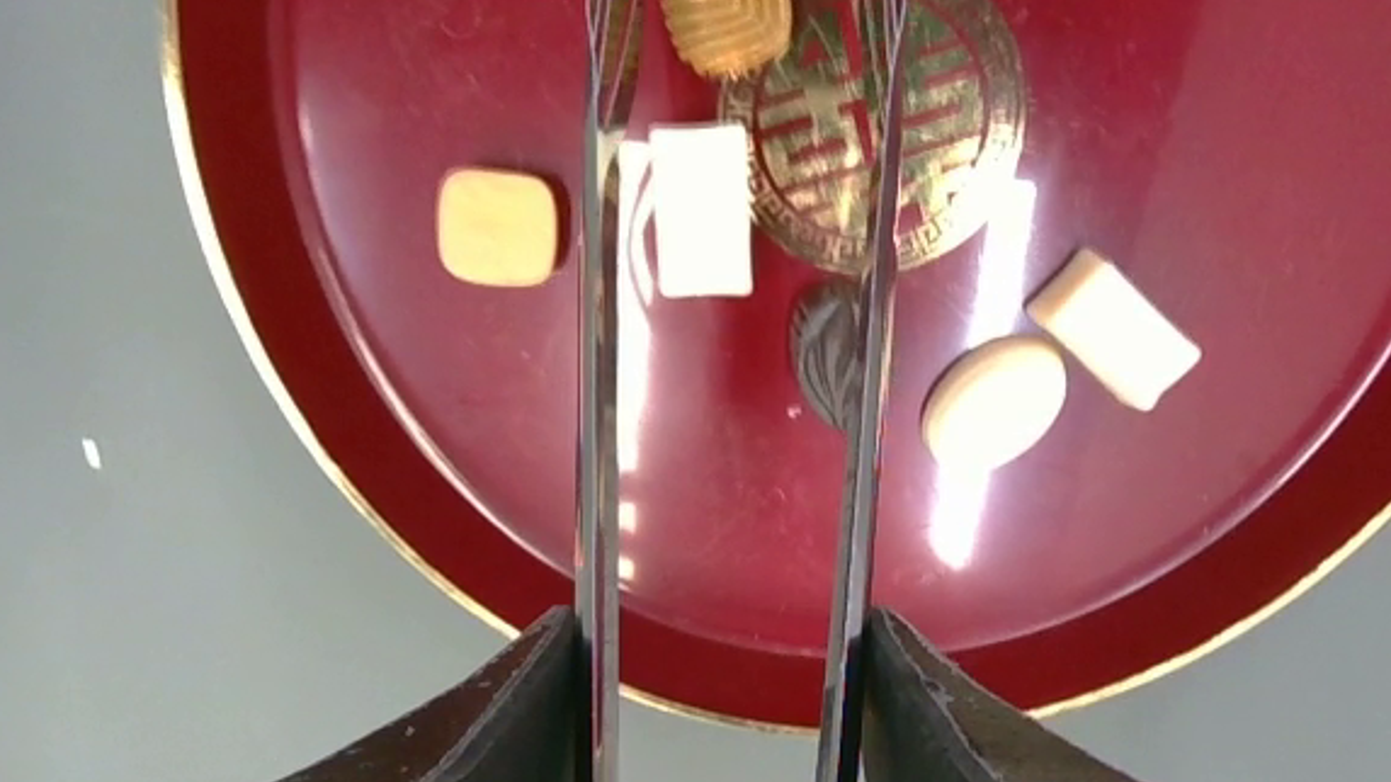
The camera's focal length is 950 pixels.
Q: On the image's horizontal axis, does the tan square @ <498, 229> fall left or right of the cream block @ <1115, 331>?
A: left
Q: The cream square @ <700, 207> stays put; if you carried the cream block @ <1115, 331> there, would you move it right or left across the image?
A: left
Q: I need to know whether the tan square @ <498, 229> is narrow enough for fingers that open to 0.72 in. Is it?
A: no
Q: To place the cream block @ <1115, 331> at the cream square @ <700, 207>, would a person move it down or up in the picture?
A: up
